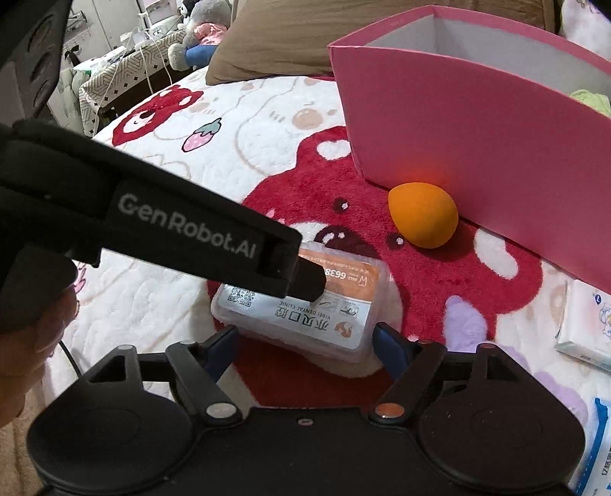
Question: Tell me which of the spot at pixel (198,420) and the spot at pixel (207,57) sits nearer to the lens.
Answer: The spot at pixel (198,420)

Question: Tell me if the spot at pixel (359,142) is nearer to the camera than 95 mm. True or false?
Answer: False

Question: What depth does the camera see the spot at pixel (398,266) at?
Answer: ~160 mm

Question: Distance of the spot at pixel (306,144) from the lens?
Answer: ~258 mm

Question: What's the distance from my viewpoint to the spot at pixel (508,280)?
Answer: ~136 mm

